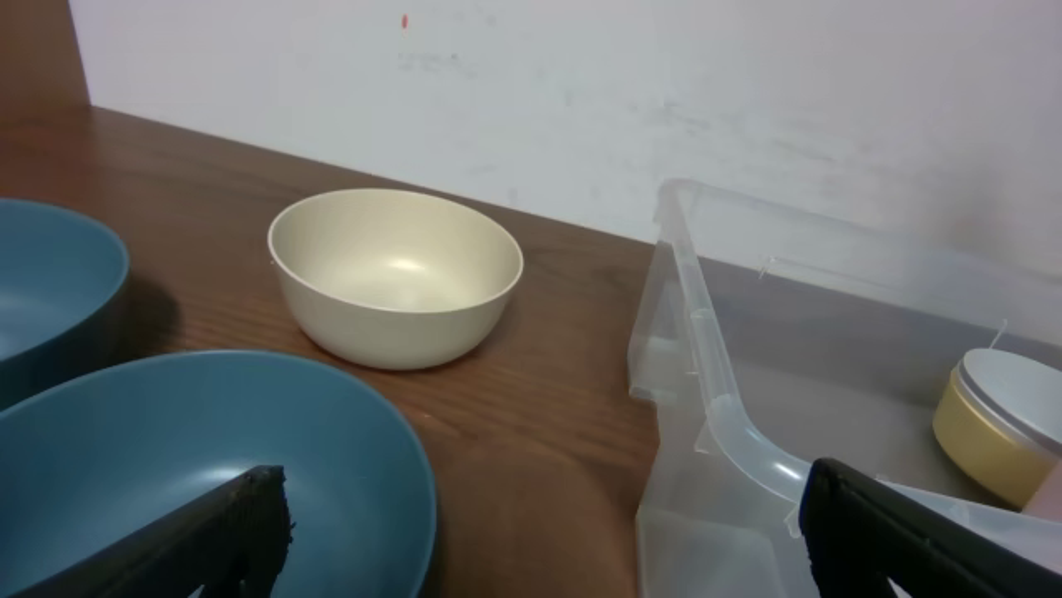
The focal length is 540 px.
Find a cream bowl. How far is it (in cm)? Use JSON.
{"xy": [400, 266], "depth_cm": 43.8}
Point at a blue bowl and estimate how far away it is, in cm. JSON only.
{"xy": [130, 439], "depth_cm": 24.1}
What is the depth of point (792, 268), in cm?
39.7
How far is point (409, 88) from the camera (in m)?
0.555
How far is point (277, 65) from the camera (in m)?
0.558
